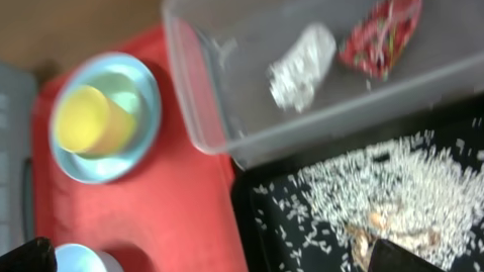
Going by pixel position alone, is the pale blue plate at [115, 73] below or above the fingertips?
above

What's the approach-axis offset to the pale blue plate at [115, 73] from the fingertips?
387 mm

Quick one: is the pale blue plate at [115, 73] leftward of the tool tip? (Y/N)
Y

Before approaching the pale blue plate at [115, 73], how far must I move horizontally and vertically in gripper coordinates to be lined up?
left by 140 mm and down by 45 mm

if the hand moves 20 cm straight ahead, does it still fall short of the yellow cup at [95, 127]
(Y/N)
Y

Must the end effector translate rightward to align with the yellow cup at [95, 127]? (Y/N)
N

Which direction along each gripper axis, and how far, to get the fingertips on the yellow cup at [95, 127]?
left by 129 mm, down by 72 mm and forward by 254 mm

